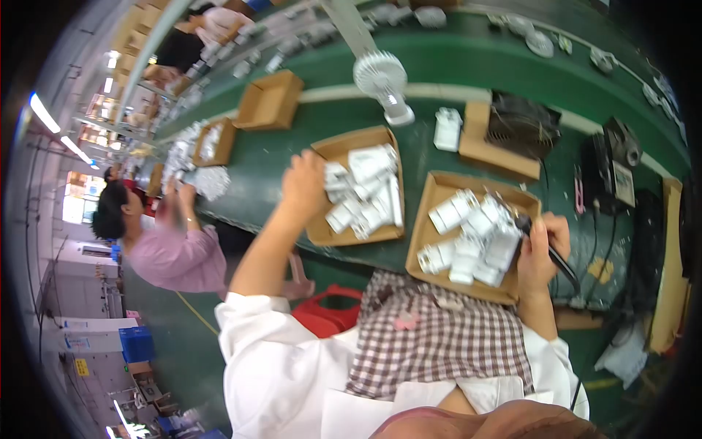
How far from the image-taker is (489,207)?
0.356m

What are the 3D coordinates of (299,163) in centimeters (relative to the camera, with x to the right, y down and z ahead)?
(-10.4, -11.7, 40.3)

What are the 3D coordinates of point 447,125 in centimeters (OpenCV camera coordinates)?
(19.7, -21.3, 41.9)

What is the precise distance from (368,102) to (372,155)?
248 mm

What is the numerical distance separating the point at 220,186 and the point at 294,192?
0.512 metres

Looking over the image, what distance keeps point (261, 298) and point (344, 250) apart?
0.223m

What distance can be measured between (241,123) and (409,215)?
0.588 m

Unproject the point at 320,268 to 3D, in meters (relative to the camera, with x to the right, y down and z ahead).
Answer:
(-0.207, 0.257, 1.350)

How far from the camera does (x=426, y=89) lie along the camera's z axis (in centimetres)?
43.9

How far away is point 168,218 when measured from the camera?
68.6cm

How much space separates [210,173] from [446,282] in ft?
2.812

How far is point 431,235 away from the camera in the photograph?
41.4 cm

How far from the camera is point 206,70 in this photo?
4.087 feet

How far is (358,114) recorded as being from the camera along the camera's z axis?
0.587 meters

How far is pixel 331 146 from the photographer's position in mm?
465

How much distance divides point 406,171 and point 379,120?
24.2 centimetres

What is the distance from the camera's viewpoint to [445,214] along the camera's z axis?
1.324 ft

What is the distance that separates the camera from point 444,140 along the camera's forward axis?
0.414 meters
